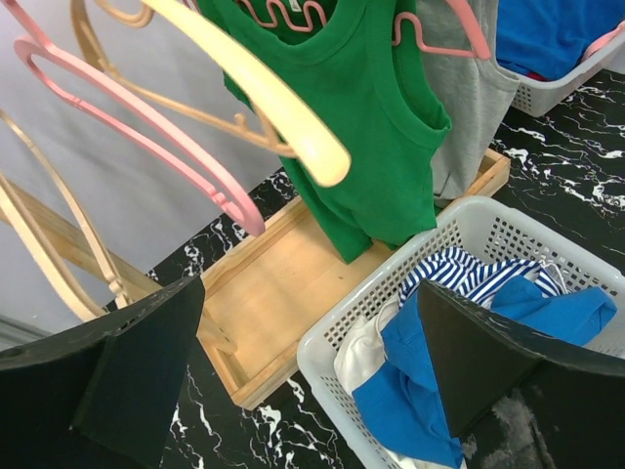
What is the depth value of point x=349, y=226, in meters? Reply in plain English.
Along the camera's viewing axis, point x=349, y=226 is 0.591m out.

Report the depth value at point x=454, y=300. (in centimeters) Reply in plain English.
Seen from the camera, point x=454, y=300 lies at a depth of 11.7cm.

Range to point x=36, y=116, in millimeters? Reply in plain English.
Measured from the camera, point x=36, y=116 is 522mm away.

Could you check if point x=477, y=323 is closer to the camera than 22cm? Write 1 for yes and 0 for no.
1

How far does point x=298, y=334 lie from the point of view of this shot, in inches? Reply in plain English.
Measured from the camera, point x=298, y=334 is 24.0in away.

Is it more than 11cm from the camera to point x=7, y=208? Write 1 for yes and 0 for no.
1

